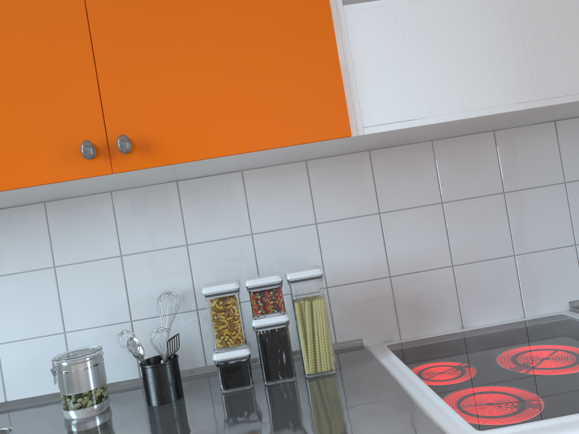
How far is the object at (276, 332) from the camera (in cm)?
126.2
